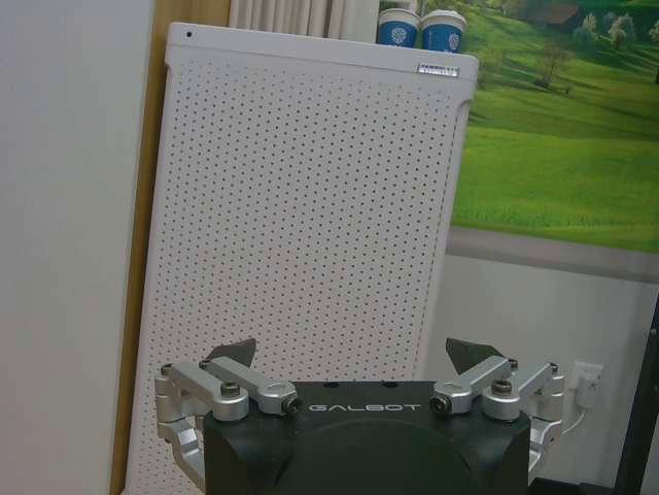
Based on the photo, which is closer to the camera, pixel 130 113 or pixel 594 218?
pixel 130 113

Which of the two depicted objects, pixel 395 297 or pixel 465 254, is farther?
pixel 465 254

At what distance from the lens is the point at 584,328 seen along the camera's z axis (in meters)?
1.174

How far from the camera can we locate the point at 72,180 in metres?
0.743

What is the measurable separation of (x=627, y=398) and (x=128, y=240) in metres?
1.389

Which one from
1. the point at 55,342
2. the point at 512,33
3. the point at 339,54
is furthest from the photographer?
the point at 512,33

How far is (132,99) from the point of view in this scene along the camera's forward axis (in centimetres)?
72.1

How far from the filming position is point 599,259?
3.780 feet

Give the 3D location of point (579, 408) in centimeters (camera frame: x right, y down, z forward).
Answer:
(73.4, 45.9, 119.2)

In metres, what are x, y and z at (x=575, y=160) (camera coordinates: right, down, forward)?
(0.687, -0.263, 1.134)

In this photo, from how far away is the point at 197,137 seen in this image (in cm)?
73.3

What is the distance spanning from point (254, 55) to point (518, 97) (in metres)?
0.789

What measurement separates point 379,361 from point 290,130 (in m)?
0.445

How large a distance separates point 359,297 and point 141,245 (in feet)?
1.395

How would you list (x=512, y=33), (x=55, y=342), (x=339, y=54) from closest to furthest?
(x=339, y=54) < (x=55, y=342) < (x=512, y=33)

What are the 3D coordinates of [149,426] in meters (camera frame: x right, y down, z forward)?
(-0.352, 0.335, 0.783)

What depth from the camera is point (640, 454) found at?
3.507 ft

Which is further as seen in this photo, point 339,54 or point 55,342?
point 55,342

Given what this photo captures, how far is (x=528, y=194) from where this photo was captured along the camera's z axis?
1.154 m

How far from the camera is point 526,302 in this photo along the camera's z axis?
1.183m

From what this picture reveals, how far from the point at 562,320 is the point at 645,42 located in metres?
0.789

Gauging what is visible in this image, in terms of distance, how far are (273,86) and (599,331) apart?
1122mm

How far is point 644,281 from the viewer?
1.146 meters
